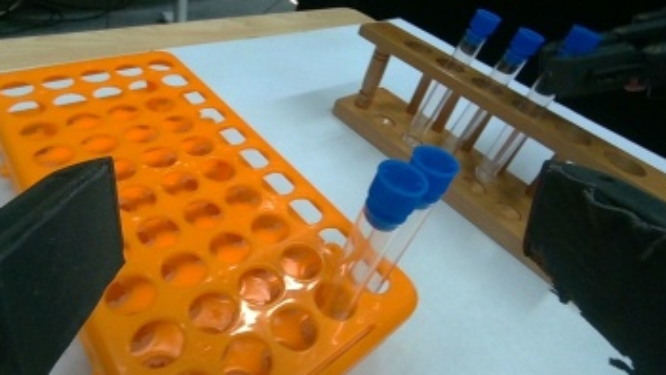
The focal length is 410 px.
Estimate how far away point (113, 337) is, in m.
0.142
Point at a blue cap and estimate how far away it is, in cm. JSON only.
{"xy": [400, 185], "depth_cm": 12.9}
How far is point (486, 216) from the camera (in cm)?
29.0
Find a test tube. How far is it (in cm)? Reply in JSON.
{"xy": [581, 39], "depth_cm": 23.7}
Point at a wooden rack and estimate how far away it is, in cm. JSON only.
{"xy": [495, 202], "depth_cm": 30.0}
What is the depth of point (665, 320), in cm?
5.9
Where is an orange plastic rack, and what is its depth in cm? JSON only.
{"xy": [208, 318], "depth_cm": 15.8}
